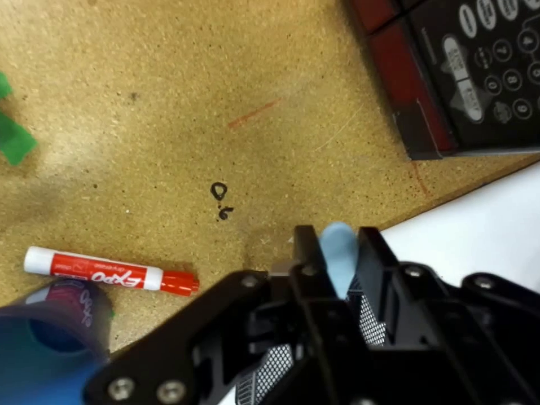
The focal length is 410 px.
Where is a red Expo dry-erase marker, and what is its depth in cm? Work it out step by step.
Pixel: (109, 271)
Opposite edges: (24, 258), (198, 284)
Size in pixels = √((198 - 24)² + (284 - 258)²) = 176 px
True size ≈ 11.7 cm
Distance from the camera = focal length · true size / size in pixels = 410 · 11.7 / 176 = 27.3 cm
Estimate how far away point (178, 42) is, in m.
0.301
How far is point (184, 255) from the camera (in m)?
0.316
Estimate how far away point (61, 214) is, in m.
0.293
